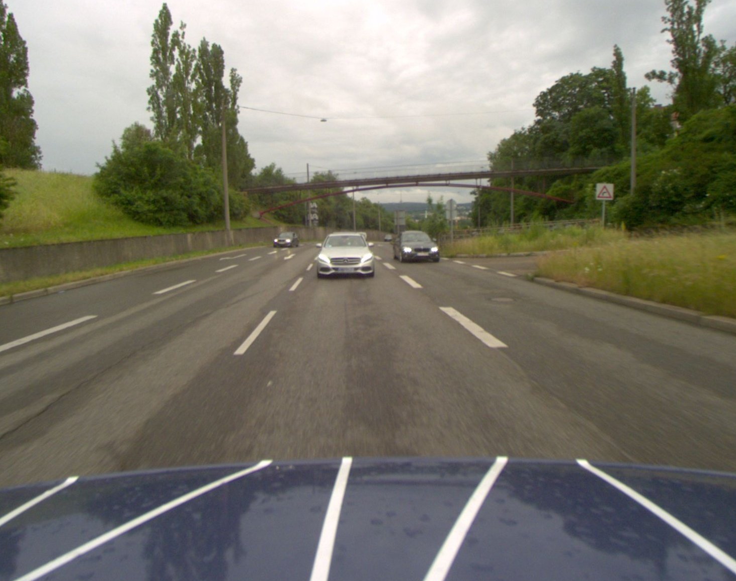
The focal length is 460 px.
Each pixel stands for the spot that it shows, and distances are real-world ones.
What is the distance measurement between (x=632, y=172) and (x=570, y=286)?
120 ft

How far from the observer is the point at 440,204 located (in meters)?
26.1

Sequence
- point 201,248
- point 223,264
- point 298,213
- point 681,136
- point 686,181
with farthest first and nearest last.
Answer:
point 298,213 > point 681,136 > point 686,181 > point 201,248 > point 223,264

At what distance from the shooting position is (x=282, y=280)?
15303mm

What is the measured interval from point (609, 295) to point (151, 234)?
2068 centimetres

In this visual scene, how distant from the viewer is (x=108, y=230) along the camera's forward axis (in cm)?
2107

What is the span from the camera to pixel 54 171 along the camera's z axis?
30231 mm

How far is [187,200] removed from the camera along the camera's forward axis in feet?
92.7

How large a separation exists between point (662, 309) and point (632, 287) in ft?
3.08

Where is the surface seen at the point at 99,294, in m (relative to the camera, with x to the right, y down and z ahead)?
(-7.56, 0.07, 12.65)

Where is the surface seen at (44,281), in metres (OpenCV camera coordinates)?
(-9.96, -0.32, 13.69)

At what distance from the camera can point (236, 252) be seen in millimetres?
31434

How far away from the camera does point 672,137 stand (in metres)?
46.1

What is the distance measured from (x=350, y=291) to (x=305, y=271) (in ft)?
20.9

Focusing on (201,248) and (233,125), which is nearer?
(201,248)

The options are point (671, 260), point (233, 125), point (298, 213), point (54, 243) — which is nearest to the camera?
point (671, 260)

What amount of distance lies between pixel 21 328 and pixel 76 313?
1.36 metres

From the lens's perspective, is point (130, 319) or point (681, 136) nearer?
point (130, 319)

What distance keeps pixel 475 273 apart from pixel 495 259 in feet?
19.7

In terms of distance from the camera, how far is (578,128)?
5728 cm

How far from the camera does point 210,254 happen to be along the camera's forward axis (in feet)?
87.5

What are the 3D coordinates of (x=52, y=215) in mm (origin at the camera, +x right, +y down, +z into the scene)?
(-14126, -3344, 19492)
